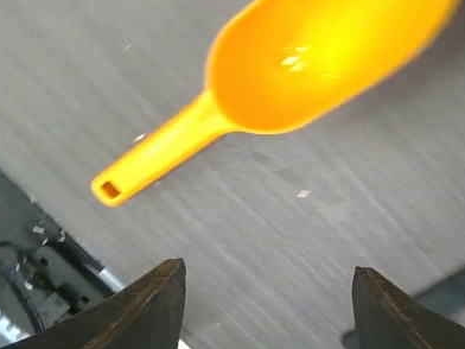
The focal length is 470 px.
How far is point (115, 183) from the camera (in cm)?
27.7
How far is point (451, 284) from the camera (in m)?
0.289
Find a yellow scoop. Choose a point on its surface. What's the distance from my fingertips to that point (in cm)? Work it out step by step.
Where the fingertips would meet: pixel (267, 274), depth ≈ 14.9 cm
Yellow scoop: pixel (357, 10), depth ≈ 20.8 cm
Forward = object depth − fingertip depth = 20.8 − 14.9 = 5.9 cm
Right of the fingertips ≈ 4.0 cm
Down from the fingertips ≈ -11.2 cm
Total distance = √(forward² + right² + down²) = √(5.9² + 4.0² + (-11.2)²) = 13.3 cm
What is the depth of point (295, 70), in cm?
23.8
